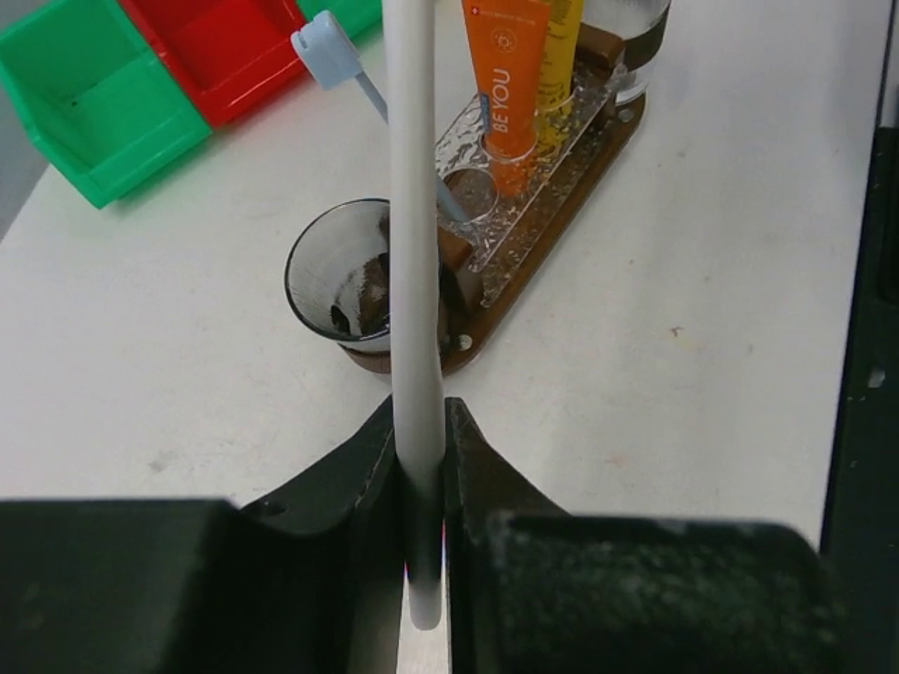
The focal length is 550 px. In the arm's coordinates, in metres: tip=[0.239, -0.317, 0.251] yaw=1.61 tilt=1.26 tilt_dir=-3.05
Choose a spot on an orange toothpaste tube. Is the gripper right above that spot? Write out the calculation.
Orange toothpaste tube: at (507, 28)
Going straight down, the gripper lands at: (495, 498)
Offset right in the image ≈ 0.024 m
Offset up in the image ≈ 0.206 m
Image right, in the arm's axes = (cos(yaw), sin(yaw)) = (cos(1.61), sin(1.61)) = (-0.039, 0.999)
Image up, in the arm's axes = (-sin(yaw), cos(yaw)) = (-0.999, -0.039)
Move = offset right × image right + offset up × image up = 0.024 × (-0.039, 0.999) + 0.206 × (-0.999, -0.039) = (-0.207, 0.016) m
Goal = tip + move = (0.239, -0.317) + (-0.207, 0.016) = (0.032, -0.301) m
Distance to move = √((-0.207)² + 0.016²) = 0.208 m
Lined up (within 0.02 m)? 0.208 ≥ 0.02, so no
